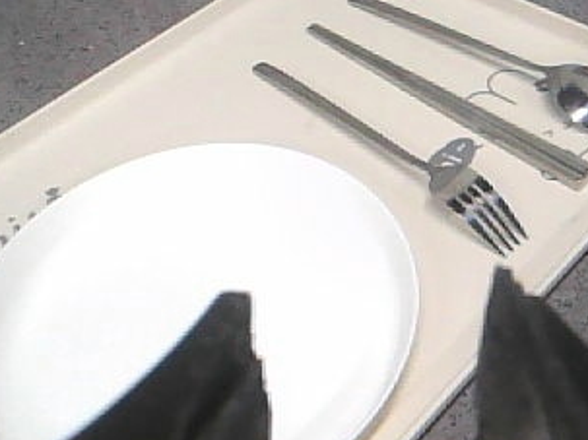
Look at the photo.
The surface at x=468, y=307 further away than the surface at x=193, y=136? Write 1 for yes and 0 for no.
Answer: 0
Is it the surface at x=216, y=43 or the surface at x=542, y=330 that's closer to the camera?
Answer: surface at x=542, y=330
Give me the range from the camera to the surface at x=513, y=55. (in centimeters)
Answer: 49.9
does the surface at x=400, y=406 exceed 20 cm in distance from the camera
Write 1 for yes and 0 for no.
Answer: 1
